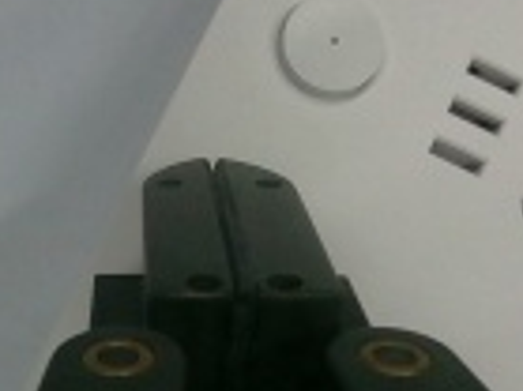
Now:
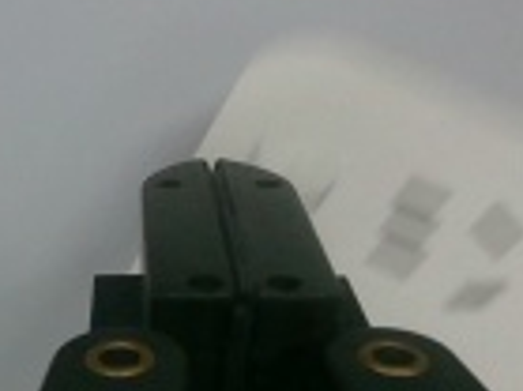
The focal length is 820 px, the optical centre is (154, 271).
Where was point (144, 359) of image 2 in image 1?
on the gripper
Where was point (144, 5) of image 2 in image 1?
out of view
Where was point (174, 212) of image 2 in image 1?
on the gripper
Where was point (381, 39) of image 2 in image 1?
out of view
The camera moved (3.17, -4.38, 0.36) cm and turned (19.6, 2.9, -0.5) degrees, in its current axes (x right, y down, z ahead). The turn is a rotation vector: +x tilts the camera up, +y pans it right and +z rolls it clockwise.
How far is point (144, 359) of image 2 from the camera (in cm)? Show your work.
In image 1: it moves with the camera, so can't triangulate
Depth by eye ≈ 7.9 cm
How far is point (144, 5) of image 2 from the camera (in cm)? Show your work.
In image 1: out of view, so can't triangulate
Depth by eye ≈ 21.1 cm
